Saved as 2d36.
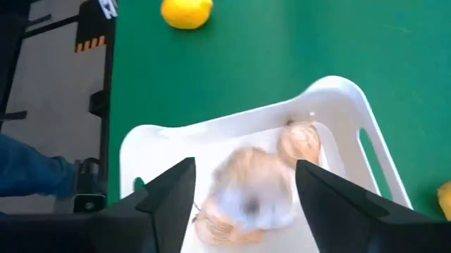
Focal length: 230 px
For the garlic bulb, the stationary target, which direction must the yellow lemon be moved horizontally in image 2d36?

Right

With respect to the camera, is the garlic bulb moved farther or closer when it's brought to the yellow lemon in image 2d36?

Farther

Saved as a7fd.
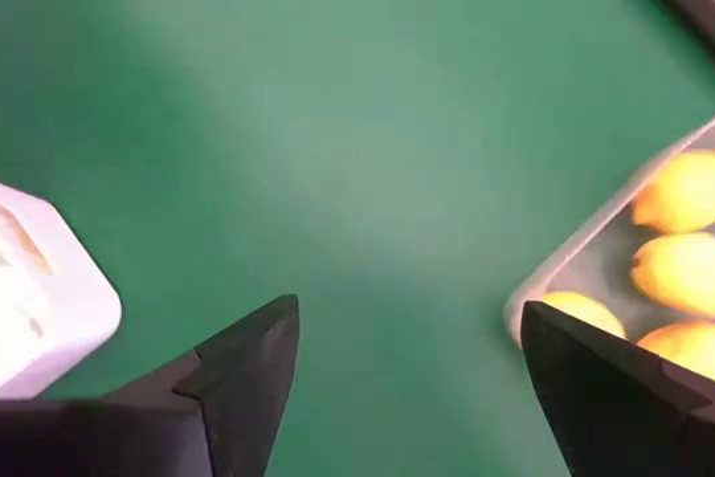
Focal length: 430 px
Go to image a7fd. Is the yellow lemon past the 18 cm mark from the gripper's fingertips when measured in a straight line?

Yep

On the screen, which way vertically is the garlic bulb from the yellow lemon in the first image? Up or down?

Down

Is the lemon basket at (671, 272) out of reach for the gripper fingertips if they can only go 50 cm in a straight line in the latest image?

Nope

